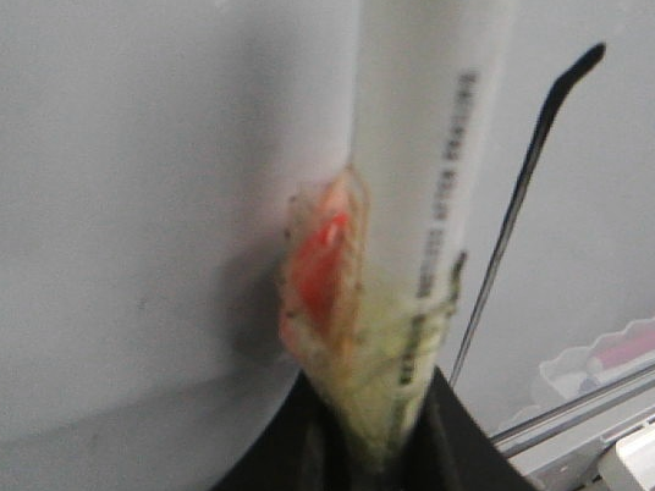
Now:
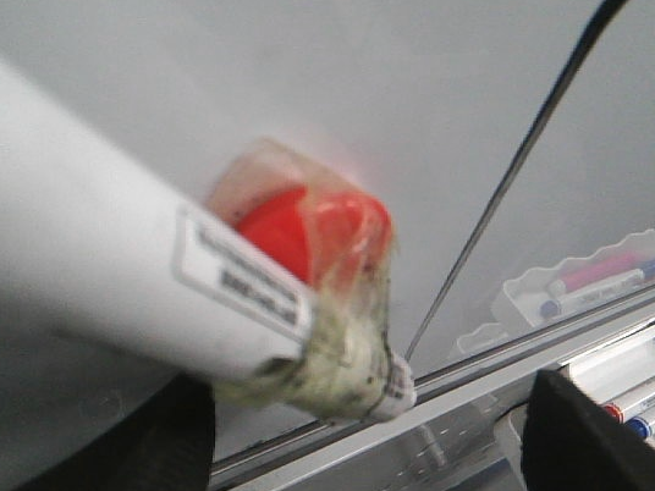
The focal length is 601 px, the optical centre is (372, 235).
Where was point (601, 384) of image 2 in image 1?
[654, 464]
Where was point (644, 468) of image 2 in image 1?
on the gripper
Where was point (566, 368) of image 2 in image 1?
[614, 448]
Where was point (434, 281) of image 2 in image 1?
[452, 347]
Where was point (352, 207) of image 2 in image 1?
moved
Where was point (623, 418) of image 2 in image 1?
out of view
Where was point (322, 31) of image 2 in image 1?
[320, 120]
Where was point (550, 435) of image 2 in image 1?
on the gripper
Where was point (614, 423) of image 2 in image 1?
on the gripper
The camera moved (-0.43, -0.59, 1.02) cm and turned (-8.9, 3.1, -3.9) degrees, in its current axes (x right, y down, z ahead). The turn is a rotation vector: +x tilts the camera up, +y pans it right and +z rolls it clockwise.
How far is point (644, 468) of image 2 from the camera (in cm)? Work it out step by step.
Same point in image 1: it moves with the camera, so can't triangulate
Estimated depth ≈ 8.0 cm
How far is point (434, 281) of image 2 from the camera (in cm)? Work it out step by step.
Same point in image 1: (452, 347)
Lens distortion: small
Corrected for the turn = (452, 347) rotated by (8.9, -3.1, 3.9) degrees = (414, 256)
Shift in y = 256 − 281 = -25 px
Pixels from centre = 256 − 235 = 21 px
Depth = (focal length × move down − pixels from centre × move ahead) / shift = (601 × (-0.59) − 21 × 1.02) / (-25) = (-354.59 − 21.42) / (-25) = -376.01 / (-25) = 15.0 cm
